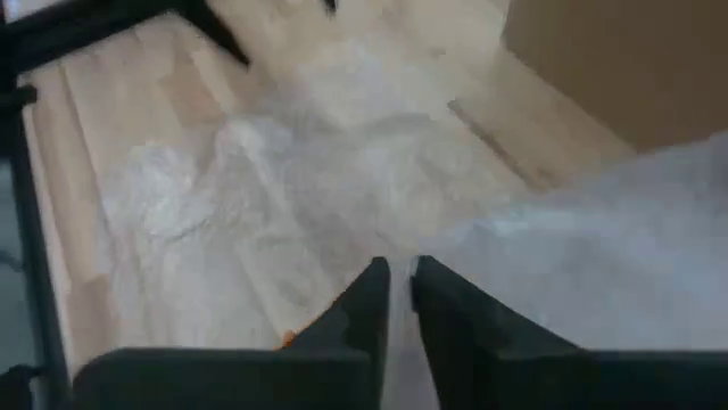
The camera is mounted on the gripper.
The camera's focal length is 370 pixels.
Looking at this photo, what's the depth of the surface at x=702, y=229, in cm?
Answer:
Maybe 25.6 centimeters.
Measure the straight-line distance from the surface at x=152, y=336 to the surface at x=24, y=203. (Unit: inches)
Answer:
Close to 8.0 inches.
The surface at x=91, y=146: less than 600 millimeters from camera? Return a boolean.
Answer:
true
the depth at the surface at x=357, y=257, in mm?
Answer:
Roughly 276 millimeters.
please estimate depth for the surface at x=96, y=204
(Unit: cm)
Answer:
32.8 centimeters from the camera.
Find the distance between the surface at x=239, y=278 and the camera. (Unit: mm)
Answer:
Approximately 279 millimeters.
